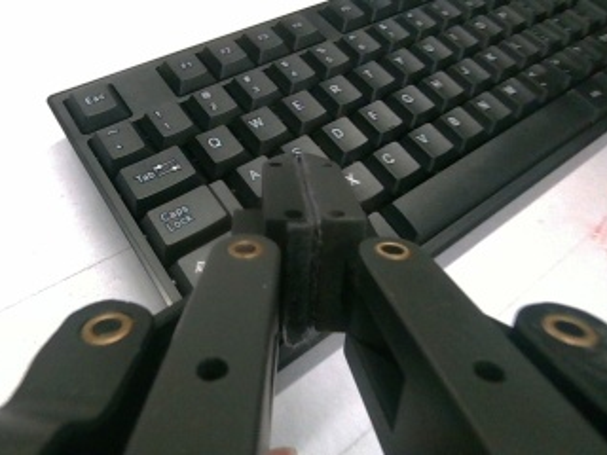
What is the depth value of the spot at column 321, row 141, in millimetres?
Roughly 155 mm.
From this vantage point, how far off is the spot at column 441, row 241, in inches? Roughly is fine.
Roughly 6 in.
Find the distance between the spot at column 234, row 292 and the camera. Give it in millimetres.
Roughly 68 mm.
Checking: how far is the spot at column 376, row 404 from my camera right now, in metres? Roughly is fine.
Roughly 0.08 m.
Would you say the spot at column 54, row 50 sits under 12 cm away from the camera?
No.
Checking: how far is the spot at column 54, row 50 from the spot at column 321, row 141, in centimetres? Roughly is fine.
Roughly 13 cm.
